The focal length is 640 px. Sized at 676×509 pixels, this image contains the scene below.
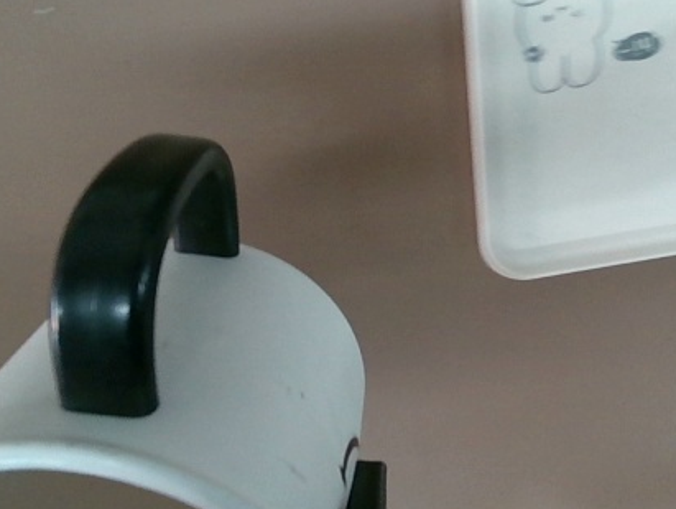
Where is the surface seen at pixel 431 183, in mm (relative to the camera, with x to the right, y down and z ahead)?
(59, -44, 398)

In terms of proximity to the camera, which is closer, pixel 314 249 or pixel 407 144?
pixel 407 144

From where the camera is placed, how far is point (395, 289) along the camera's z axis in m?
0.43

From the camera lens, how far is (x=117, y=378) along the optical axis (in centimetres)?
10.2

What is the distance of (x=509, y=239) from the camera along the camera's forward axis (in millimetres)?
414

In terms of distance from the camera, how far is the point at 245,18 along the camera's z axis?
1.146ft

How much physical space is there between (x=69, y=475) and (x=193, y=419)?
0.07m

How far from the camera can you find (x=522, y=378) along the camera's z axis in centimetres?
47.5

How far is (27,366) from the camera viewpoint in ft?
0.39

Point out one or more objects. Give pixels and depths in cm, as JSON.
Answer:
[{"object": "white cup", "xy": [240, 351], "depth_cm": 13.3}, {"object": "tray", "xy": [643, 104], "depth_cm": 37.9}]

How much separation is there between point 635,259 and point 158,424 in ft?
1.29

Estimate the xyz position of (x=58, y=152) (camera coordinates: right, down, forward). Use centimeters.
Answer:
(-16.0, -5.9, 37.7)

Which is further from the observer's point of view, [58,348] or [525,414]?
[525,414]

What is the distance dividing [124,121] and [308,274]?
0.475ft

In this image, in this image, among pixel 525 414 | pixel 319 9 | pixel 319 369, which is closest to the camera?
pixel 319 369

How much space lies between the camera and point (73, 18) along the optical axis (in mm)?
345

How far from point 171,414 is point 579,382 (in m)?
0.43

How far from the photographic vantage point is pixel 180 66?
359 millimetres
